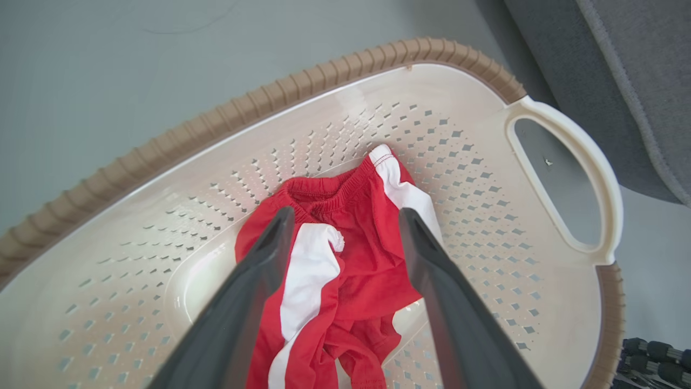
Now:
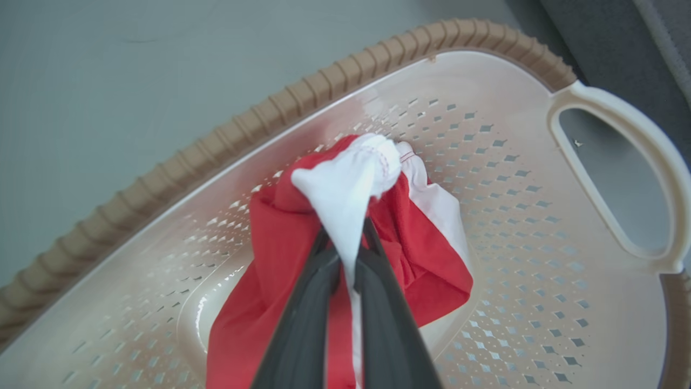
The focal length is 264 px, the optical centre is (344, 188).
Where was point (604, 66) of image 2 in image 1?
[571, 92]
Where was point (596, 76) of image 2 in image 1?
[564, 101]
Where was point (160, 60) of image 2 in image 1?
[173, 52]
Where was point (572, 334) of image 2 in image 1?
[525, 323]
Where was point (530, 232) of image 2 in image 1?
[493, 230]
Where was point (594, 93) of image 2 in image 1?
[540, 107]
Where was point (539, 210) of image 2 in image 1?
[499, 209]
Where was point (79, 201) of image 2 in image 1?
[84, 172]
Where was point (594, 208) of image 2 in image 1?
[543, 207]
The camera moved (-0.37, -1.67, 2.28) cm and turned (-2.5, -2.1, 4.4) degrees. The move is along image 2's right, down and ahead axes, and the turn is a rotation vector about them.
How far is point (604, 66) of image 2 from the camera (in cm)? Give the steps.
In image 1: (571, 92)
Lens distortion: too large to triangulate
Estimated depth ≈ 24.3 cm
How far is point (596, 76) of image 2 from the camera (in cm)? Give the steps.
In image 1: (564, 101)
Lens distortion: too large to triangulate
Estimated depth ≈ 25.7 cm
